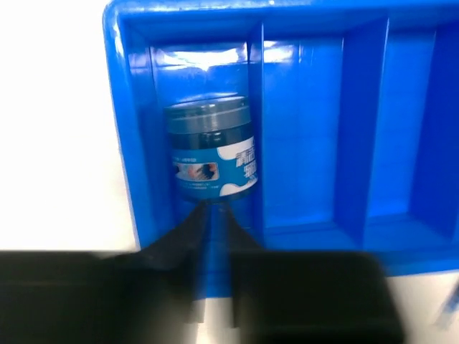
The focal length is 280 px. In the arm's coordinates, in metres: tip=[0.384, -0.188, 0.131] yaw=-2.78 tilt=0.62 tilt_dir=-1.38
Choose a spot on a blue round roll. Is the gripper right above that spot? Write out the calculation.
Blue round roll: pixel (211, 154)
Where the gripper would land: (208, 179)
Gap right in the picture ≈ 0.003 m
Gap up in the picture ≈ 0.018 m
Picture right, in the arm's axes = (cos(yaw), sin(yaw)) = (cos(-2.78), sin(-2.78)) = (-0.935, -0.354)
Picture up, in the arm's axes = (-sin(yaw), cos(yaw)) = (0.354, -0.935)
Move = gap right × picture right + gap up × picture up = 0.003 × (-0.935, -0.354) + 0.018 × (0.354, -0.935) = (0.004, -0.018) m
Target = tip + move = (0.384, -0.188) + (0.004, -0.018) = (0.388, -0.206) m
Length of the move = √(0.004² + (-0.018)²) = 0.018 m
Lined up (within 0.02 m)? 0.018 < 0.02, so yes
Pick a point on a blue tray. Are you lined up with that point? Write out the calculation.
Blue tray: pixel (125, 143)
Where the gripper would land: (208, 179)
Gap right in the picture ≈ -0.050 m
Gap up in the picture ≈ 0.029 m
Picture right, in the arm's axes = (cos(yaw), sin(yaw)) = (cos(-2.78), sin(-2.78)) = (-0.935, -0.354)
Picture up, in the arm's axes = (-sin(yaw), cos(yaw)) = (0.354, -0.935)
Move = gap right × picture right + gap up × picture up = -0.050 × (-0.935, -0.354) + 0.029 × (0.354, -0.935) = (0.057, -0.009) m
Target = tip + move = (0.384, -0.188) + (0.057, -0.009) = (0.441, -0.197) m
Length of the move = √(0.057² + (-0.009)²) = 0.058 m
Lined up (within 0.02 m)? 0.058 ≥ 0.02, so no
